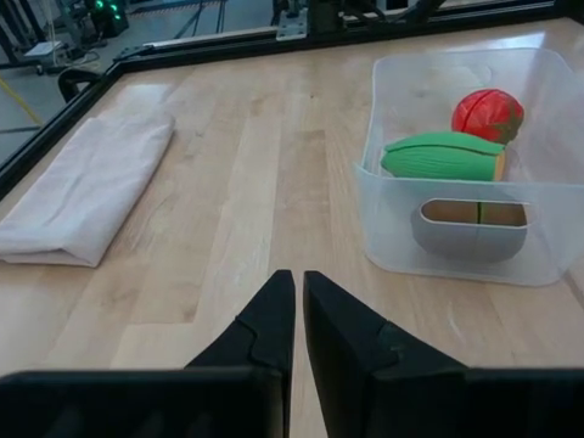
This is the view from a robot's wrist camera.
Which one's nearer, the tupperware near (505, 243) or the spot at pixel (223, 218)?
That would be the tupperware near (505, 243).
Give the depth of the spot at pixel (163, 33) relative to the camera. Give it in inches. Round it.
It's roughly 161 inches from the lens.
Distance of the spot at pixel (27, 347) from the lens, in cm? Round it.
It's roughly 25 centimeters from the lens.
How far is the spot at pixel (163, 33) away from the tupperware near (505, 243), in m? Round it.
Estimated: 4.58 meters.
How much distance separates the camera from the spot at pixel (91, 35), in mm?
Close to 3740 millimeters.
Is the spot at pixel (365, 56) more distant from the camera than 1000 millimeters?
no
